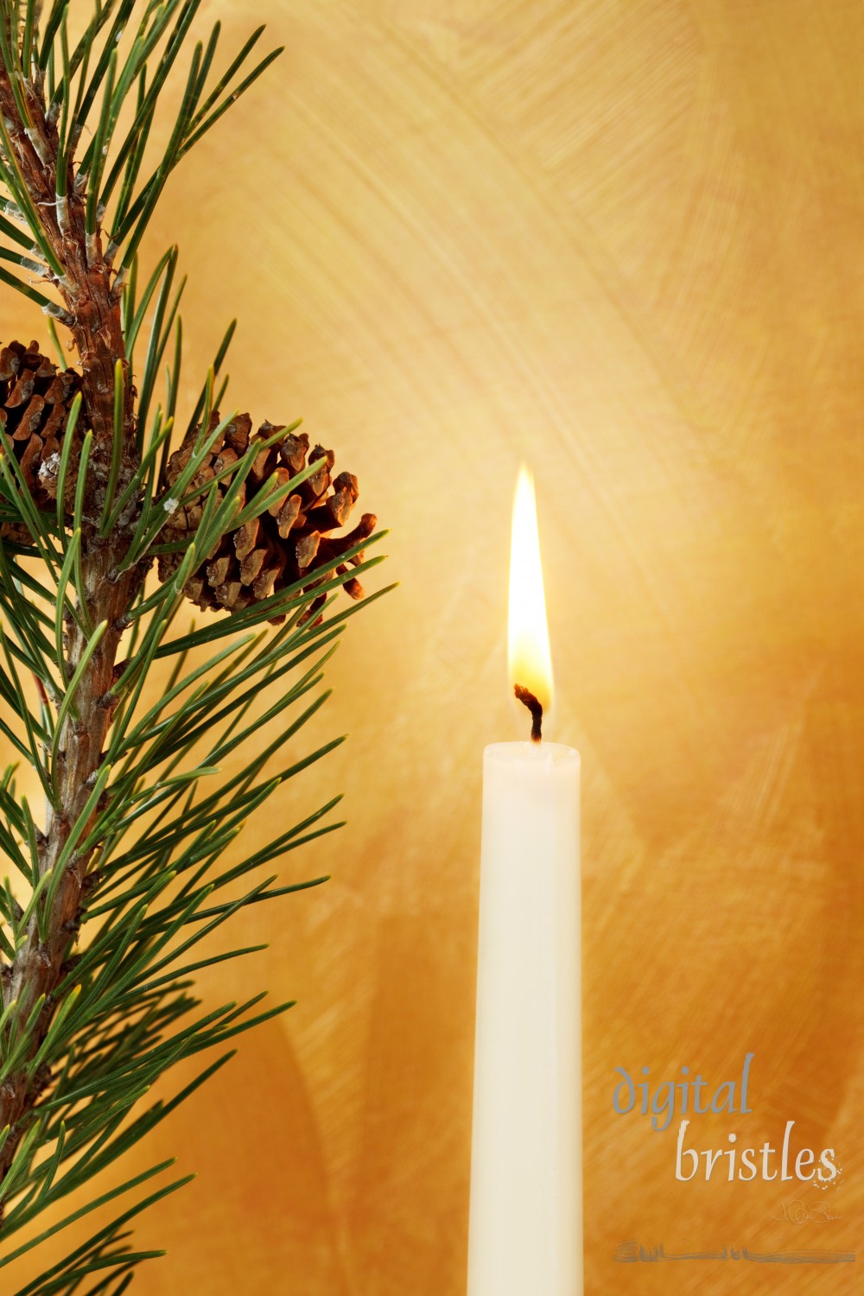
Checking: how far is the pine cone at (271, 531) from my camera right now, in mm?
approximately 314 mm

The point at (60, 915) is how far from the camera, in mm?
approximately 306 mm

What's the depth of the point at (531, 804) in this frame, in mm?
approximately 281 mm

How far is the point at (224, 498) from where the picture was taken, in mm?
approximately 292 mm

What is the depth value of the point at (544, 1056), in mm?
approximately 277 mm

